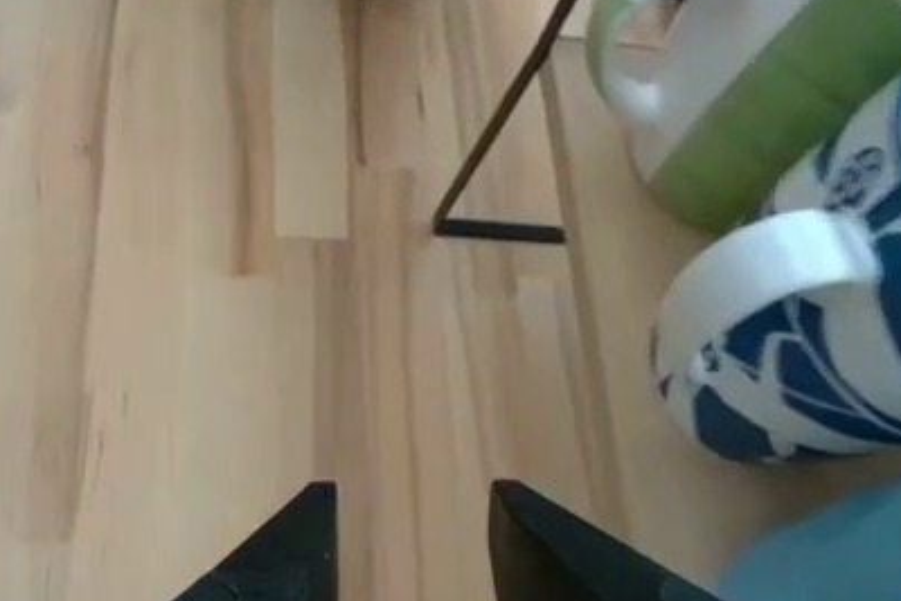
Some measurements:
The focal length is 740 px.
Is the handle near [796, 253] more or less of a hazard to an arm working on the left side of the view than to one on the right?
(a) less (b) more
a
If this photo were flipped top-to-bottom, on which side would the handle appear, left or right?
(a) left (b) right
b
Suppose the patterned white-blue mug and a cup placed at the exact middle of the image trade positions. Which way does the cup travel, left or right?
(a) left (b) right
b
